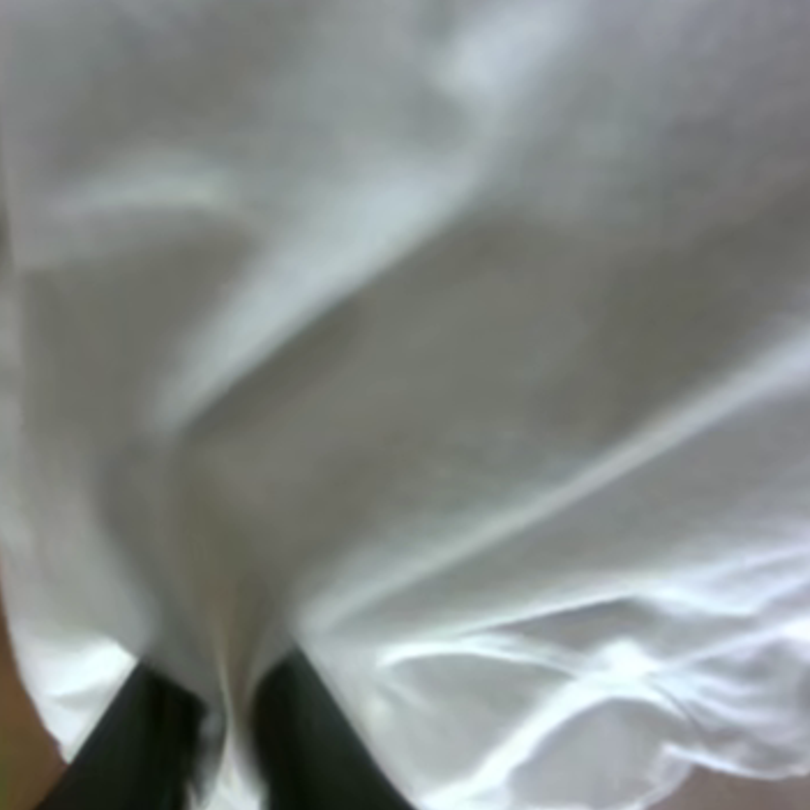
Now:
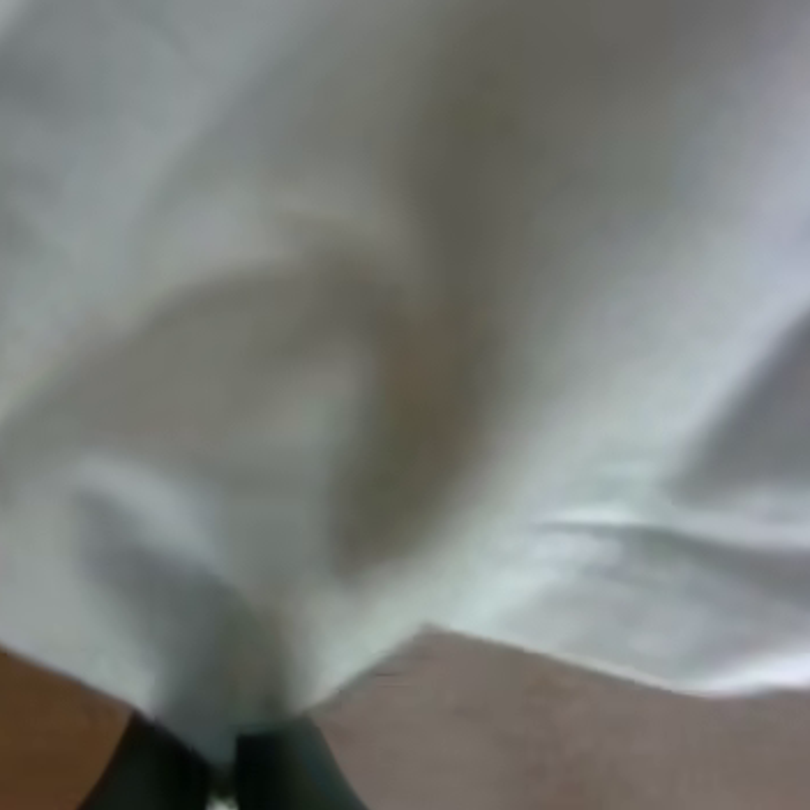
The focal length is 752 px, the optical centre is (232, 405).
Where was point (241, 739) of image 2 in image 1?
on the gripper
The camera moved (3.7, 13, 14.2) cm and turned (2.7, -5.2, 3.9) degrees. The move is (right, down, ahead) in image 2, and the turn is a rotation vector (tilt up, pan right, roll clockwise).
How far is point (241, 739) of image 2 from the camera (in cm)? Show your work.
Match in image 1: it moves with the camera, so can't triangulate
Depth ≈ 6.8 cm
